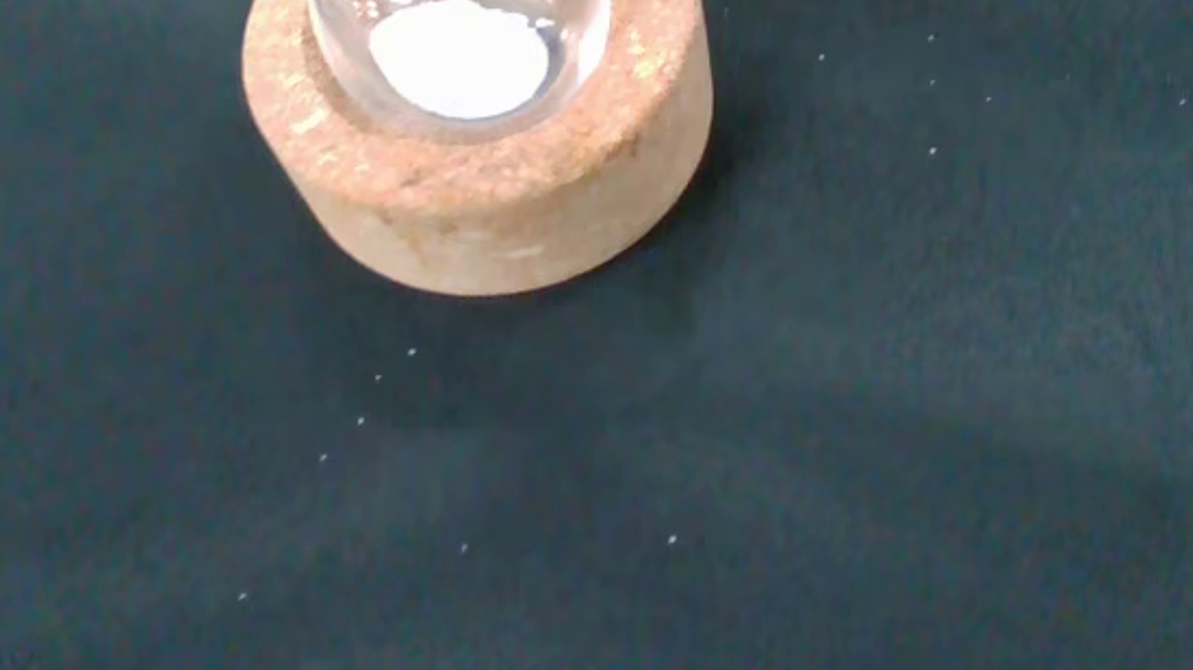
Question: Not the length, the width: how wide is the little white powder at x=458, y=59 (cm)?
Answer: Approximately 2.5 centimeters.

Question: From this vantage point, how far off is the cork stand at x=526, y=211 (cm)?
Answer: Approximately 20.5 centimeters.

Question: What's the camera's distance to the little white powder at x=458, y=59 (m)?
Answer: Approximately 0.207 meters.

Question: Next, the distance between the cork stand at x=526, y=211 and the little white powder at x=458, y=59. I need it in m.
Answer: Approximately 0.026 meters.

